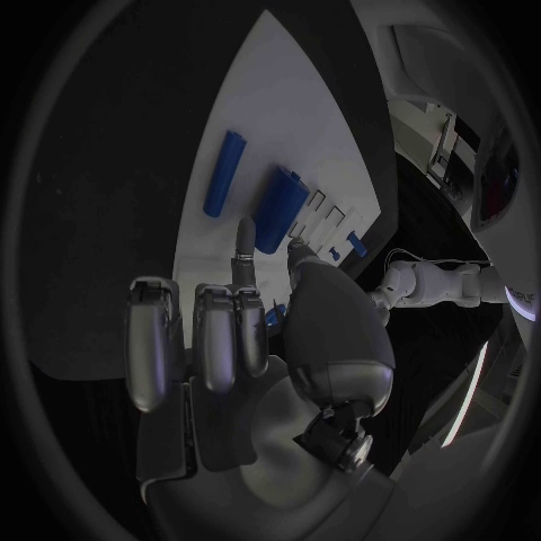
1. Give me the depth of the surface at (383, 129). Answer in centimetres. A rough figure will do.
It's about 14 centimetres away.
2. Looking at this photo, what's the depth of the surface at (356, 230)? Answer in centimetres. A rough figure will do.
It's roughly 28 centimetres from the lens.
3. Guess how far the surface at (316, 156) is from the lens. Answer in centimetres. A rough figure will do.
Somewhere near 13 centimetres.
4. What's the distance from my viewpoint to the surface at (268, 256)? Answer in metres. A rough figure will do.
Roughly 0.20 metres.
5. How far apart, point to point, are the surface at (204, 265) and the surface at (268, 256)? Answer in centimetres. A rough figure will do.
It's about 9 centimetres.
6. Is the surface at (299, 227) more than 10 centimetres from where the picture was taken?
Yes.
